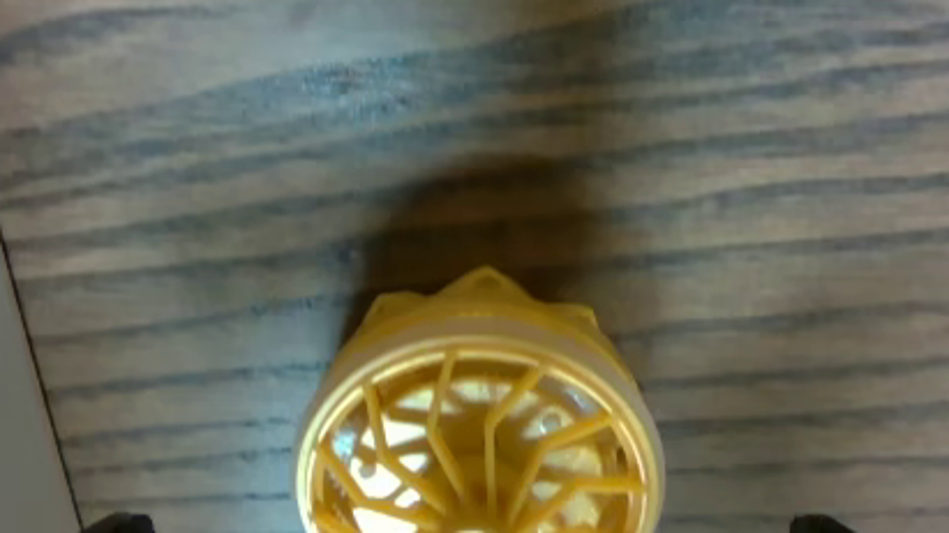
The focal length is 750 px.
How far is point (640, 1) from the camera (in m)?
0.101
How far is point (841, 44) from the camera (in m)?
0.102
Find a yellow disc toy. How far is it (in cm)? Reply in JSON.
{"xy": [481, 458], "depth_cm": 10.0}
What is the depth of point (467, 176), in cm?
11.1
